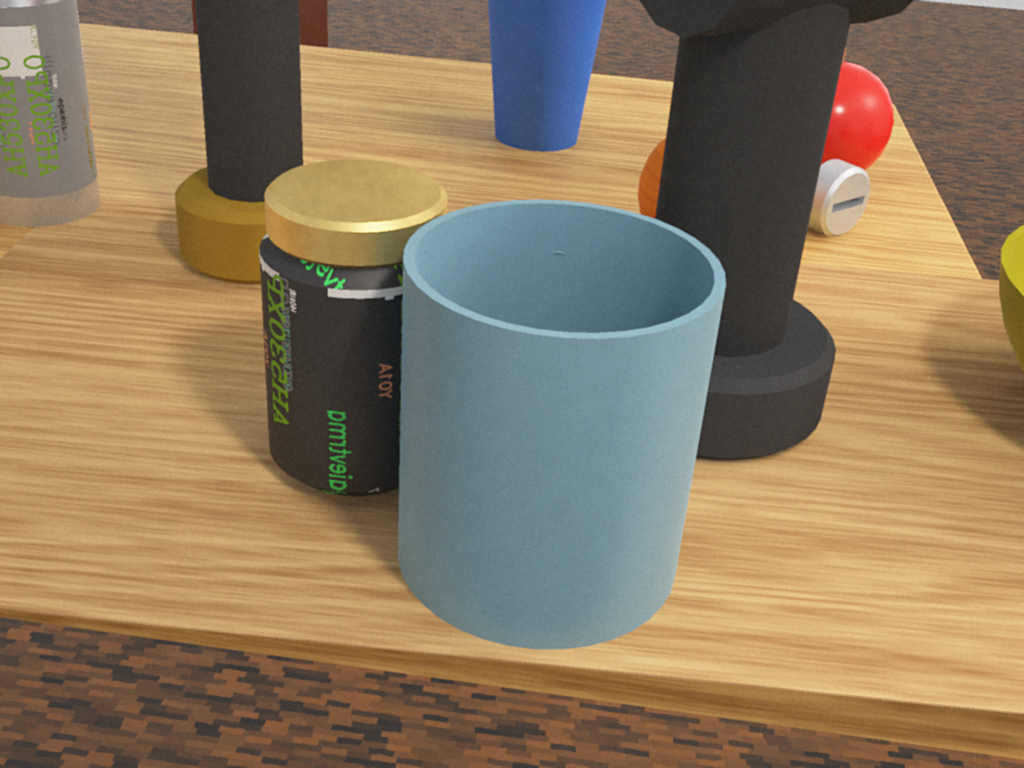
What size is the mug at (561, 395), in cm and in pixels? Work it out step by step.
Actual span ~ 13.6 cm
Opposite edges: (557, 649), (565, 201)
Span in pixels = sqrt((565 - 557)**2 + (649 - 201)**2) = 448 px
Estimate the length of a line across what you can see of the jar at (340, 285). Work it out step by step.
Actual span ~ 10.9 cm
Opposite edges: (306, 484), (363, 160)
Span in pixels = sqrt((363 - 306)**2 + (484 - 160)**2) = 329 px
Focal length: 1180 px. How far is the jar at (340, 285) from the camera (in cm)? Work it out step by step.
Depth = focal length * actual span / span in pixels = 1180 * 10.9 / 329 = 39.1 cm
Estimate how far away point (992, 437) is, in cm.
46.1
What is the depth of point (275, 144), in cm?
51.6
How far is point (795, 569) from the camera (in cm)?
38.3
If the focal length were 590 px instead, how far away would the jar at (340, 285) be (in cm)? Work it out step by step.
Depth = focal length * actual span / span in pixels = 590 * 10.9 / 329 = 19.5 cm
